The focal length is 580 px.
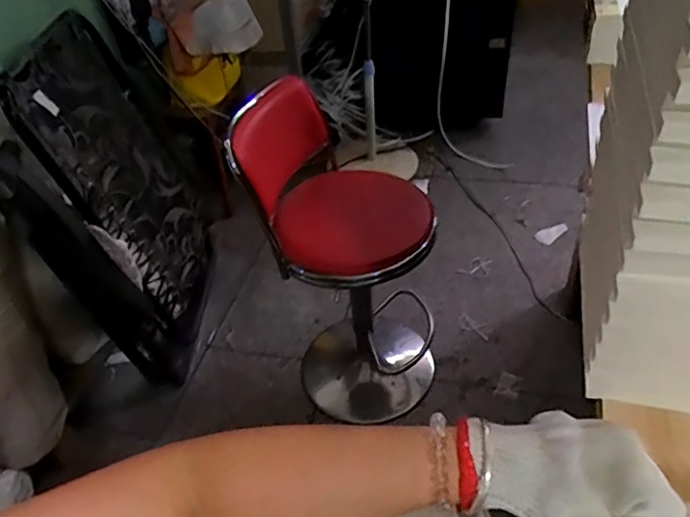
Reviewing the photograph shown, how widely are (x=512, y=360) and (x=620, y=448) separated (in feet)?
4.746

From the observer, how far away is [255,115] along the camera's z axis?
123.0 cm

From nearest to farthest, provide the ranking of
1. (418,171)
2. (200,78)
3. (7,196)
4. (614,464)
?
(614,464) → (7,196) → (200,78) → (418,171)

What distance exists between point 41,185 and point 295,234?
55.1 cm

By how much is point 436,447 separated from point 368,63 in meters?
2.035

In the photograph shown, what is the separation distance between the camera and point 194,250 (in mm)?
1720

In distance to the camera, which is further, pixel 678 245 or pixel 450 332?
pixel 450 332

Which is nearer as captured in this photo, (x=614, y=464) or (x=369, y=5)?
(x=614, y=464)

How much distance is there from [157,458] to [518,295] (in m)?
1.682

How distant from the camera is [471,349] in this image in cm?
175.5

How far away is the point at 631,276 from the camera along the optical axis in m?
0.519

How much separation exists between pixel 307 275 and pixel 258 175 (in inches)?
9.66

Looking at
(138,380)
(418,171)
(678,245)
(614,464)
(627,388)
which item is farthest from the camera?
(418,171)

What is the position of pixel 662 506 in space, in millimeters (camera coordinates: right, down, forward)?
(170, 133, 311)

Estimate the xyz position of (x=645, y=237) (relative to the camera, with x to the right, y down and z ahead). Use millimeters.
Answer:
(251, -18, 484)

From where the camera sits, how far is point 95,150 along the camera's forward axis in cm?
131.3

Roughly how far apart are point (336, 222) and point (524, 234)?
38.38 inches

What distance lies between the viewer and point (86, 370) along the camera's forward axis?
5.296 feet

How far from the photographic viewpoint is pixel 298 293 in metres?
1.852

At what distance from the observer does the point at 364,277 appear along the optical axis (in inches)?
48.23

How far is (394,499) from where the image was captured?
0.345m

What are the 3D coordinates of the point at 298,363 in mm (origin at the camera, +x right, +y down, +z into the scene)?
(-146, 328, 1808)

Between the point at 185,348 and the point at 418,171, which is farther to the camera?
the point at 418,171
